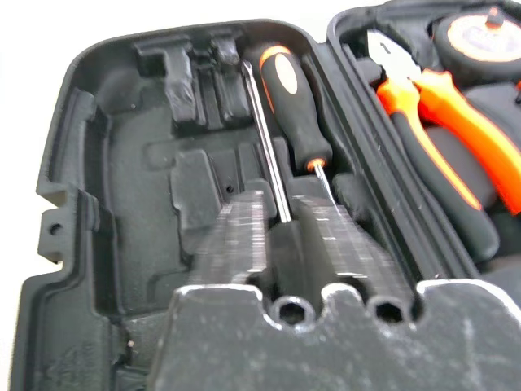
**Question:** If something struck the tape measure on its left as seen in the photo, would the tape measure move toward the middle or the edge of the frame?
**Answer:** the edge

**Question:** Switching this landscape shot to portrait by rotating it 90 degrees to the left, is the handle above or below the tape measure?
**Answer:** below

